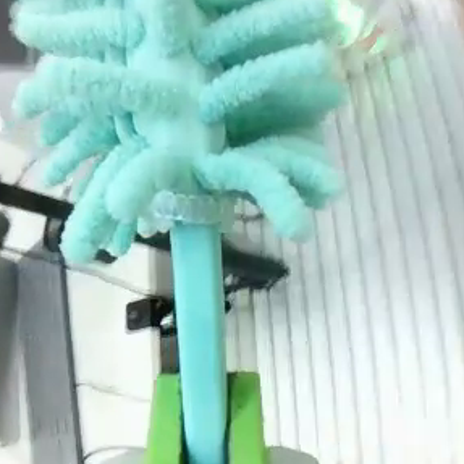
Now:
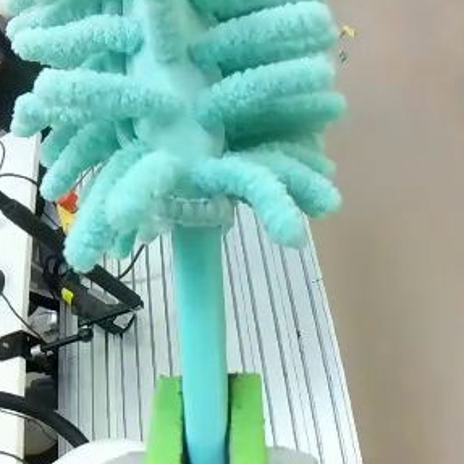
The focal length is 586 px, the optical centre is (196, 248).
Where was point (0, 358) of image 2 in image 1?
[129, 329]
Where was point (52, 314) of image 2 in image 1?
hidden
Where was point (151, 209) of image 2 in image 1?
moved
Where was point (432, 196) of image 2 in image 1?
out of view
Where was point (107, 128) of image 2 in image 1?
moved
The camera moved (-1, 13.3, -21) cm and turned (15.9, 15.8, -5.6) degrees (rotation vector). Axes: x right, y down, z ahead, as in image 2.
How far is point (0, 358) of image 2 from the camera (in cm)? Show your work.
Same point in image 1: (129, 329)
Lens distortion: too large to triangulate
Depth by eye ≈ 92.5 cm
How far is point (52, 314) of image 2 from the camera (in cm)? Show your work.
Same point in image 1: hidden, so can't triangulate
Depth by eye ≈ 99.9 cm
